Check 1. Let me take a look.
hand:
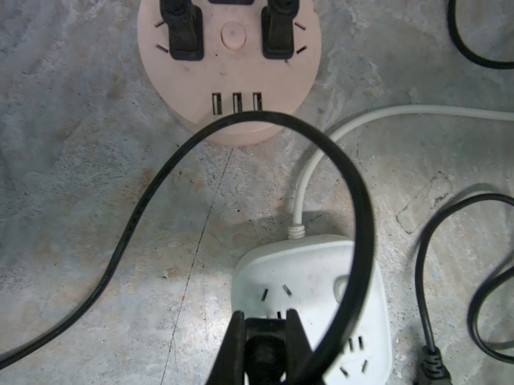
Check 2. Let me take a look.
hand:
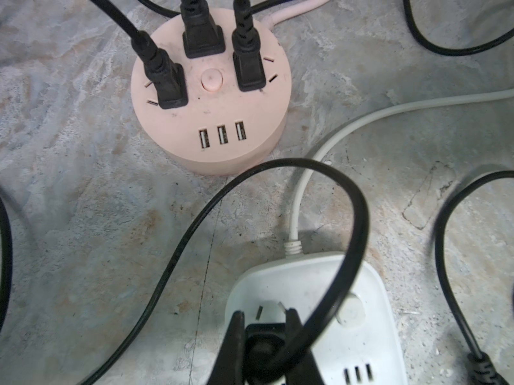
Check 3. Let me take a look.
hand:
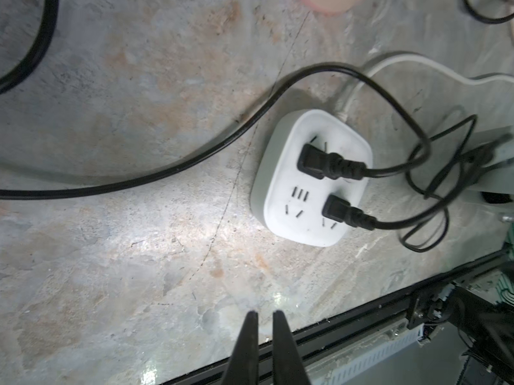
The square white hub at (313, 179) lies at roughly 17.4 cm from the camera.
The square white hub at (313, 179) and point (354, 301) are 20.7 cm apart.
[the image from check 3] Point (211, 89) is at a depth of 15.4 cm.
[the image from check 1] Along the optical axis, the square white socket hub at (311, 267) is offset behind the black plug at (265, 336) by 5.7 cm.
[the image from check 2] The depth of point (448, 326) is 14.6 cm.
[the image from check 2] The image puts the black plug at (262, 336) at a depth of 7.4 cm.
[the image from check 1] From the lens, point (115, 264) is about 14.9 cm away.
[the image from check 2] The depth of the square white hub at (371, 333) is 11.9 cm.
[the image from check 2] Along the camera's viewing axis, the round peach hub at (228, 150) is 14.0 cm out.
